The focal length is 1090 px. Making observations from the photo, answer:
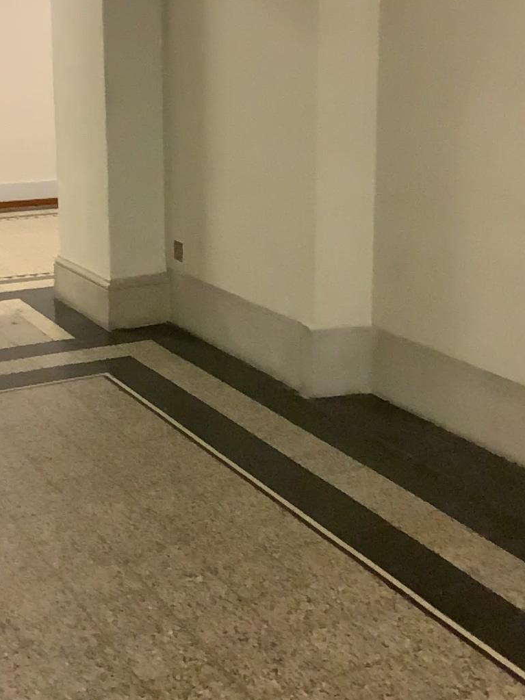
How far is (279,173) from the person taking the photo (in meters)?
4.60

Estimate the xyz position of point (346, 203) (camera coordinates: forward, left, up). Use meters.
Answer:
(4.53, -0.35, 0.61)

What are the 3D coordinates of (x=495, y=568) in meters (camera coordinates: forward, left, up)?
(3.25, -0.67, -0.62)

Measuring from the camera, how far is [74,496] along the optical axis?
3.69 m

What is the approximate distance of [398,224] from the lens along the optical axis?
14.6 feet

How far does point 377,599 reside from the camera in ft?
10.1

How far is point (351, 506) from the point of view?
365 centimetres

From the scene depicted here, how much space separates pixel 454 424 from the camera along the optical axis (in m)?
4.31

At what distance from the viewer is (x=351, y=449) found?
4104 millimetres

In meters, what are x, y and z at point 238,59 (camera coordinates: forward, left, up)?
(4.82, 0.11, 1.30)

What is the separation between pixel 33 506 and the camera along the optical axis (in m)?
3.59

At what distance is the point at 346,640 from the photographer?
2.89m

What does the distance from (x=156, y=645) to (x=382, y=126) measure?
7.92ft
